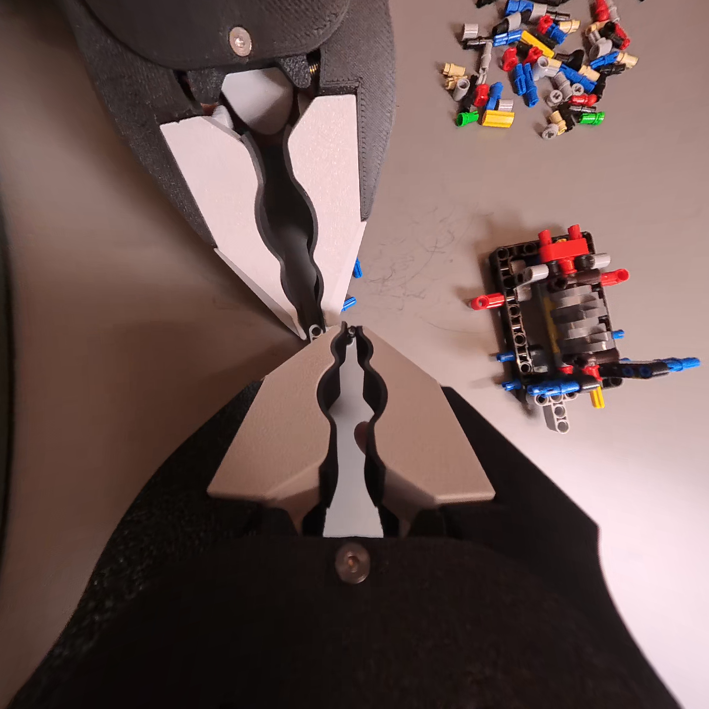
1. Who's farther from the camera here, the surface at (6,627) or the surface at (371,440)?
Of the surface at (6,627) and the surface at (371,440), the more distant from the viewpoint is the surface at (6,627).
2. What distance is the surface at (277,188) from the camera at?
The distance from the camera to the surface at (277,188) comes out to 17.6 cm.
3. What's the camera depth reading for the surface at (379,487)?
Looking through the camera, the surface at (379,487) is about 7.4 cm away.
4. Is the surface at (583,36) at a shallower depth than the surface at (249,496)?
No
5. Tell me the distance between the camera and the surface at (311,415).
From the viewpoint of this photo, the surface at (311,415) is 8.3 cm away.
